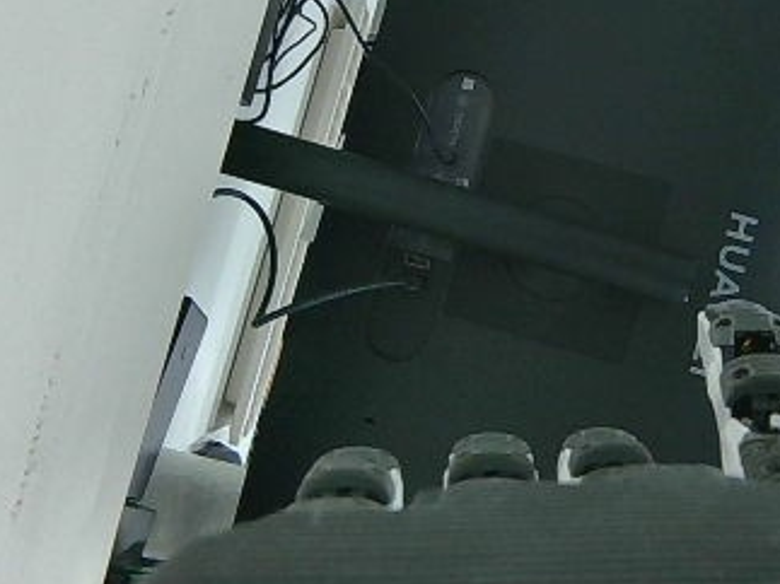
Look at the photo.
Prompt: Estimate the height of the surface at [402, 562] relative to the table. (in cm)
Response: 16.3

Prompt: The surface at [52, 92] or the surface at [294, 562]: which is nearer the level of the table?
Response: surface at [52, 92]

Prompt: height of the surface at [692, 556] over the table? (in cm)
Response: 18.5

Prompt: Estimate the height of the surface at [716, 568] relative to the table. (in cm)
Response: 18.7

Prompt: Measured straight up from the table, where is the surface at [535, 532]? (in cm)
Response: 17.3

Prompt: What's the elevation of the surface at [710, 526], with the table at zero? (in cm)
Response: 18.7

